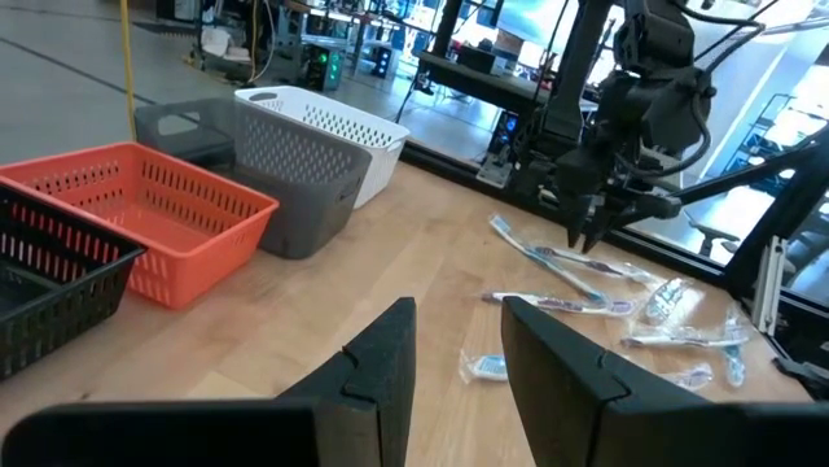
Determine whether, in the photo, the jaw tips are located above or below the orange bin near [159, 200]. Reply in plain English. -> The jaw tips appear below the orange bin near [159, 200] in the photo.
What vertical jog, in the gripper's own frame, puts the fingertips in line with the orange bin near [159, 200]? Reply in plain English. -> You'd move 40 mm down.
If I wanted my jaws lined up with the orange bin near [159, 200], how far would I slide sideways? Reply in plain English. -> From here, 240 mm left.
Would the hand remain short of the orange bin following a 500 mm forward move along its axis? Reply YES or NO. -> NO.
